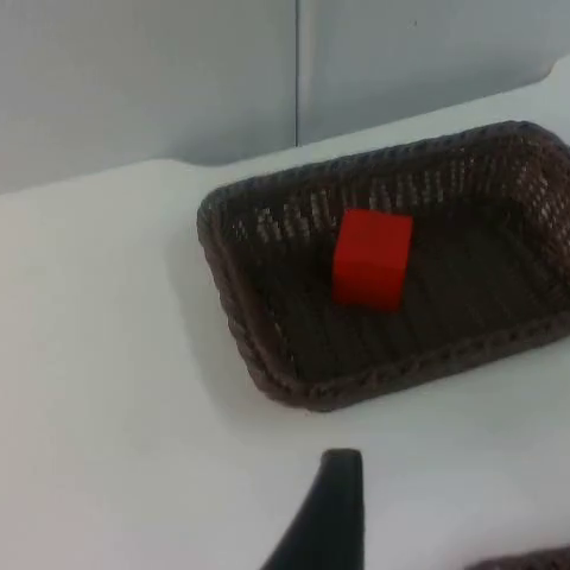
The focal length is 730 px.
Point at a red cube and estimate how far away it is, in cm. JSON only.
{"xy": [374, 238], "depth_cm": 49.9}
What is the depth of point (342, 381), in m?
0.429
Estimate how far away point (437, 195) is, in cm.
58.1
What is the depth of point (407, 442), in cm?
48.7
